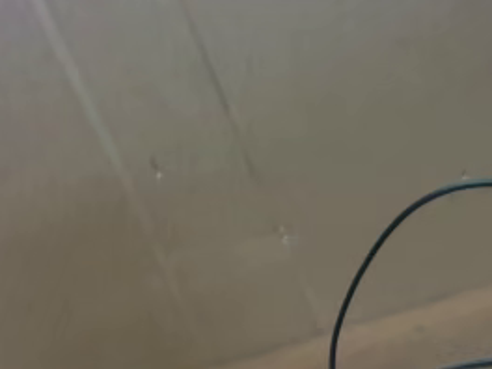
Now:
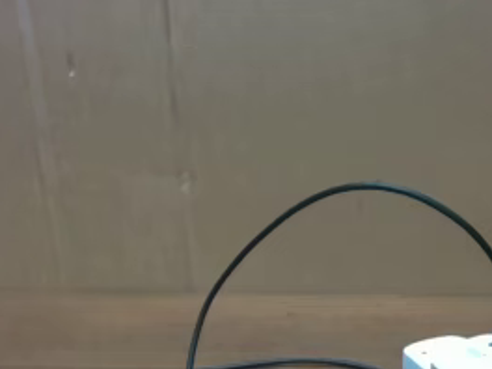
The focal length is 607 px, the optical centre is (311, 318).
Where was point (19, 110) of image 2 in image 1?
[127, 223]
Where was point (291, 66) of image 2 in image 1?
[346, 96]
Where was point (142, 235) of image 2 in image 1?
[261, 296]
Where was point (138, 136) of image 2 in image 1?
[231, 210]
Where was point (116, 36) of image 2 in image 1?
[186, 130]
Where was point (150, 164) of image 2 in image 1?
[248, 231]
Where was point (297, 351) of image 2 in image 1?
[434, 363]
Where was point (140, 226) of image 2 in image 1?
[257, 288]
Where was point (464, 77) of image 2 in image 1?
out of view
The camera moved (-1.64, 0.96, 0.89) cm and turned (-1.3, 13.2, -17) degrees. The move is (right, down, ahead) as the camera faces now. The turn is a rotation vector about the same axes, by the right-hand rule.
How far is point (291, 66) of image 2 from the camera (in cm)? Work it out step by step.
Match in image 1: (346, 96)
Lens distortion: small
Corrected for the turn = (346, 96) rotated by (1.3, -13.2, 17) degrees = (274, 80)
Shift in x = 274 - 291 = -17 px
Pixels from centre = 274 - 311 = -37 px
Depth = (focal length · move right - pixels from centre · move ahead) / shift = (607 · (-1.64) - (-37) · 0.89) / (-17) = (-995.48 - (-32.93)) / (-17) = -962.55 / (-17) = 56.6 cm
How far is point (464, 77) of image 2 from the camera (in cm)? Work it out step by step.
Match in image 1: out of view, so can't triangulate
Estimated depth ≈ 54.6 cm
